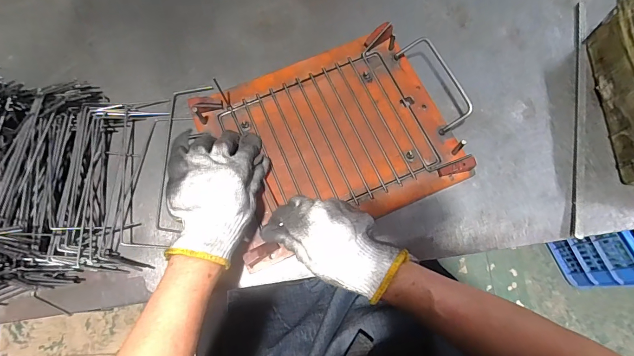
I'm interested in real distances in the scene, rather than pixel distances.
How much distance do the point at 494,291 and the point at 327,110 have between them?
89.3 centimetres

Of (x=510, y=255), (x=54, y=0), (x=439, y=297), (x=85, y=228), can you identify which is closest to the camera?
(x=439, y=297)

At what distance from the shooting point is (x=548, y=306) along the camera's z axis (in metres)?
1.036

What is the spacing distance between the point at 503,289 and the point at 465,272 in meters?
0.115

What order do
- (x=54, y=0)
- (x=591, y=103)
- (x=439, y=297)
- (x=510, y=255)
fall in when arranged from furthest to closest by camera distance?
(x=510, y=255)
(x=54, y=0)
(x=591, y=103)
(x=439, y=297)

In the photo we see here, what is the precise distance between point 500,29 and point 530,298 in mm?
880

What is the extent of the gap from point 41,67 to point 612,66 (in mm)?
801

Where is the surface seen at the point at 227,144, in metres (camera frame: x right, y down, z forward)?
(-0.104, -0.039, 0.397)

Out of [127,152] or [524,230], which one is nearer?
[524,230]

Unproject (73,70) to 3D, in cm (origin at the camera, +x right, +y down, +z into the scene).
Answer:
(-36.6, -16.2, 51.4)

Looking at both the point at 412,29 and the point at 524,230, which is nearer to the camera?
the point at 524,230

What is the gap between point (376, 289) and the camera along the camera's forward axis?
1.063ft

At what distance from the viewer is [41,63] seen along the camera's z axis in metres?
0.518

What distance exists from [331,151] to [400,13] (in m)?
0.267

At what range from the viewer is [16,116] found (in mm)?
438

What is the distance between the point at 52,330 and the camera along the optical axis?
1061 mm

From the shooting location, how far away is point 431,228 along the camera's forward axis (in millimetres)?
425

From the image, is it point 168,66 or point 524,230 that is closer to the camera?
point 524,230

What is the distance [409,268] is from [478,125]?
0.245 m

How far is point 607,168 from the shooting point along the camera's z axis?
0.437 metres

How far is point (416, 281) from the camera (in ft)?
1.062

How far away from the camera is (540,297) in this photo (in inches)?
41.10

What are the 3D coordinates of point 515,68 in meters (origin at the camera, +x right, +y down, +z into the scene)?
(0.286, -0.157, 0.492)
